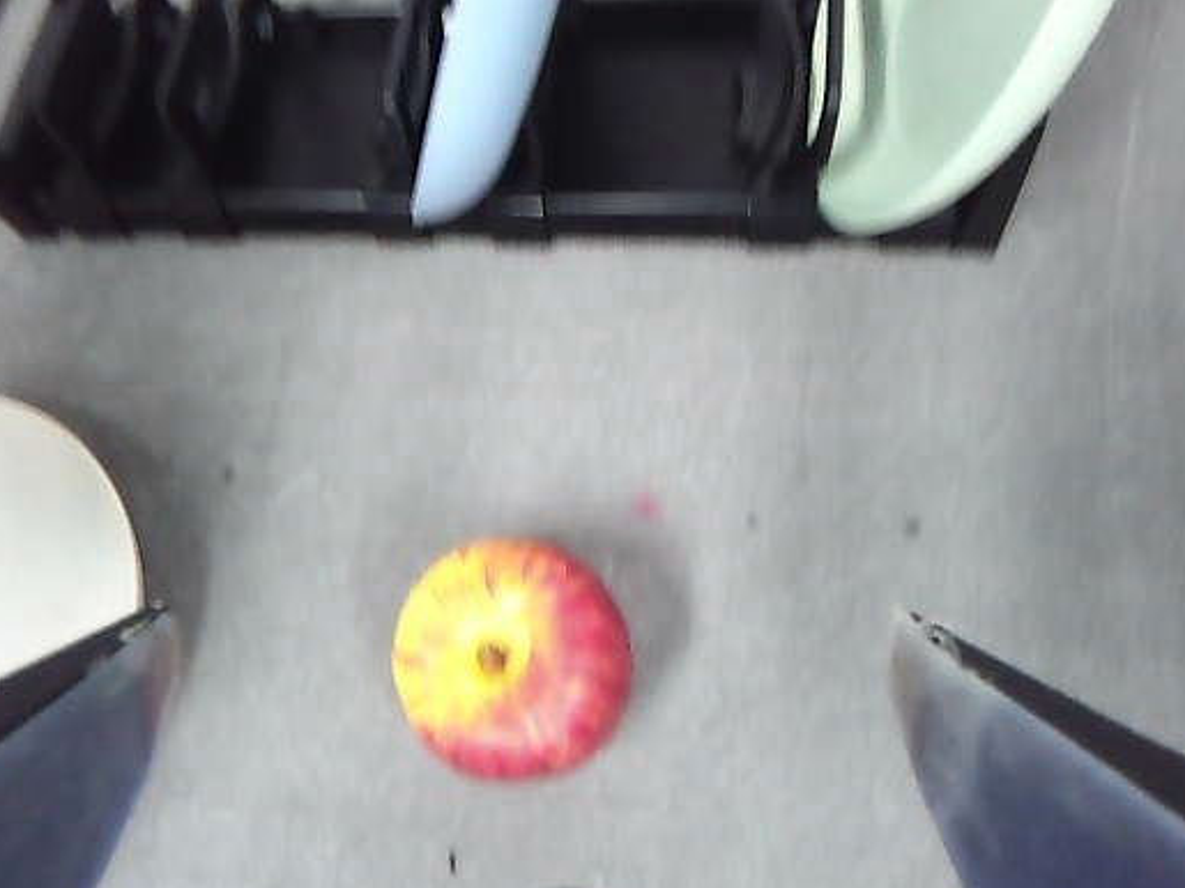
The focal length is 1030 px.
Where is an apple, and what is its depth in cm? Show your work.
Pixel: (509, 656)
Edges: (392, 660), (631, 660)
Apparent span = 631 − 392 = 239 px
Real span ≈ 6.9 cm
Distance = focal length × real span / apparent span = 1030 × 6.9 / 239 = 29.7 cm
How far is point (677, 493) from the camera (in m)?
0.366
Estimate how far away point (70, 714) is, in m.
0.100
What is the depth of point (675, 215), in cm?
39.1
